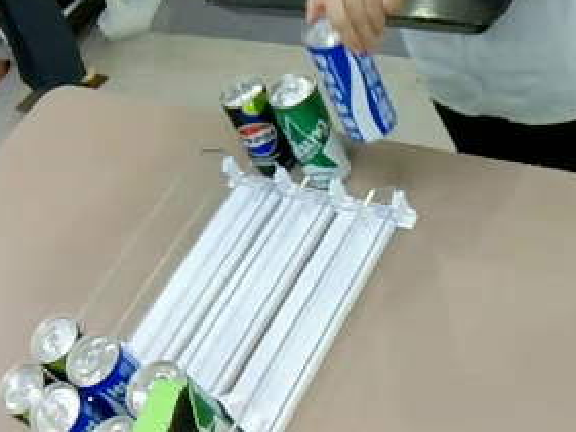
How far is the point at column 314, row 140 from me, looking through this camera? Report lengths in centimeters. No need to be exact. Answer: Maybe 77 centimeters.
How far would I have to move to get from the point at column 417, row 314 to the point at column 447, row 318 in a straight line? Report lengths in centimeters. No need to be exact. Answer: 3 centimeters
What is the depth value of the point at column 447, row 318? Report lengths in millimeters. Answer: The depth is 664 millimeters.
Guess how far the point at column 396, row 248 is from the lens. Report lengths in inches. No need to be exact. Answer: It's roughly 29 inches from the lens.
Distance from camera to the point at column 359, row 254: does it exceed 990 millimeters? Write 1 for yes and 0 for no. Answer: 0
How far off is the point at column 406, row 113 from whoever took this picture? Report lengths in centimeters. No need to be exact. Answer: I'd say 212 centimeters.
